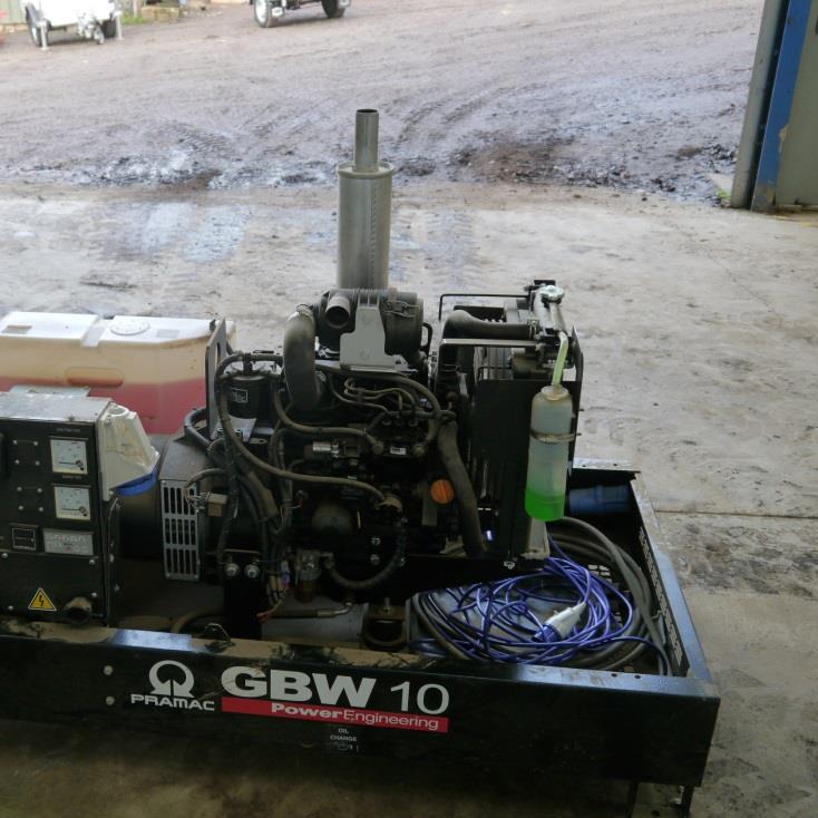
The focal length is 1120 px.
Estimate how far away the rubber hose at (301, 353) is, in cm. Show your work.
Endpoints: (297, 307), (305, 413)
True span: about 20.4 cm
Apparent span = sqrt((305 - 297)^2 + (413 - 307)^2) = 106 px
Depth = focal length * true span / apparent span = 1120 * 20.4 / 106 = 215.5 cm
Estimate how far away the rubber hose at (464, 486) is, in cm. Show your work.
Endpoints: (442, 419), (478, 557)
True span: about 28.0 cm
Apparent span = sqrt((478 - 442)^2 + (557 - 419)^2) = 143 px
Depth = focal length * true span / apparent span = 1120 * 28.0 / 143 = 219.3 cm
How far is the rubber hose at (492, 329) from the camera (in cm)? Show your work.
Endpoints: (443, 323), (531, 326)
True span: about 16.8 cm
Apparent span = sqrt((531 - 443)^2 + (326 - 323)^2) = 88 px
Depth = focal length * true span / apparent span = 1120 * 16.8 / 88 = 213.8 cm
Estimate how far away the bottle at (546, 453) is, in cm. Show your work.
Endpoints: (555, 385), (543, 522)
True span: about 25.5 cm
Apparent span = sqrt((555 - 543)^2 + (522 - 385)^2) = 138 px
Depth = focal length * true span / apparent span = 1120 * 25.5 / 138 = 207.0 cm
